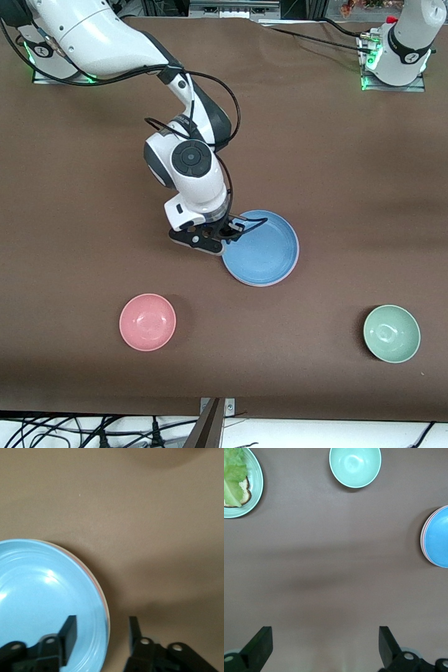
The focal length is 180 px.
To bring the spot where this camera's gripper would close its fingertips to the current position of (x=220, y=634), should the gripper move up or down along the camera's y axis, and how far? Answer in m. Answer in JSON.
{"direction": "down", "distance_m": 0.029}

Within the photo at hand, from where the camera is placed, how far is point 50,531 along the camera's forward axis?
23.7cm

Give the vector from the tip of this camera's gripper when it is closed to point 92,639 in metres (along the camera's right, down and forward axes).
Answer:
(-0.014, 0.028, 0.038)

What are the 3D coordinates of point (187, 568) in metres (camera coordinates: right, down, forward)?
(0.089, 0.011, 0.212)

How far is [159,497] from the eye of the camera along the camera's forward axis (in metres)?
0.21

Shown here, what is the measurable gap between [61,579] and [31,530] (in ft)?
0.27

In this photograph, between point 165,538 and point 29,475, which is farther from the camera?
point 29,475

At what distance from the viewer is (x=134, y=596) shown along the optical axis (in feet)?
0.73

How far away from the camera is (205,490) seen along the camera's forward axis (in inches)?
8.04

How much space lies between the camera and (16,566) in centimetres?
22.0

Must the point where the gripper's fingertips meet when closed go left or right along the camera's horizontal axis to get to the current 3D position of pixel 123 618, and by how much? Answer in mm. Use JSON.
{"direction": "right", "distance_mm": 23}

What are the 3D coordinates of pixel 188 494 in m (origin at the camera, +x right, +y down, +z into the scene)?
(0.089, -0.076, 0.207)

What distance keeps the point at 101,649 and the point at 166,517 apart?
16.7 centimetres

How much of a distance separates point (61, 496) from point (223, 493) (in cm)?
19.4

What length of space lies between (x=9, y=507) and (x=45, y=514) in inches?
2.11

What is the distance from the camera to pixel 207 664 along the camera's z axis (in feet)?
0.30

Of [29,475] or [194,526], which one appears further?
[29,475]

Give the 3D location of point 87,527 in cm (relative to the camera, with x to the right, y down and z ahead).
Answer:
(-3.1, -4.1, 22.8)

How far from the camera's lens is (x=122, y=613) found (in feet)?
0.74

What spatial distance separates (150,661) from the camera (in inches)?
3.56

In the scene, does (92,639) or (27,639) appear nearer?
(92,639)

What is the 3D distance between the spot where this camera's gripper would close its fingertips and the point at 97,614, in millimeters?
36

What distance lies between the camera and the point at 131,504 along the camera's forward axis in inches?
8.60

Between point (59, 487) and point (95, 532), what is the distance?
75 mm

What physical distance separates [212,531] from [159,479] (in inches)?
3.37
